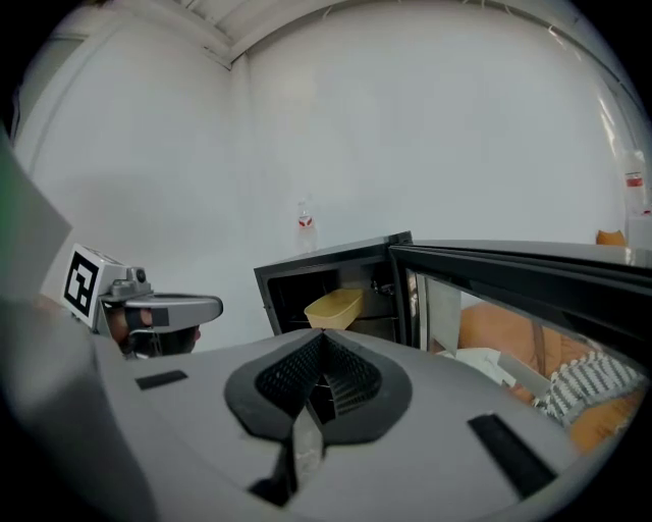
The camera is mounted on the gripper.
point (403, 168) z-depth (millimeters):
521
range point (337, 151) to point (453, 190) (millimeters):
503
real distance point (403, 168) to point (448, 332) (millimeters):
594
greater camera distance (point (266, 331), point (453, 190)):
point (266, 331)
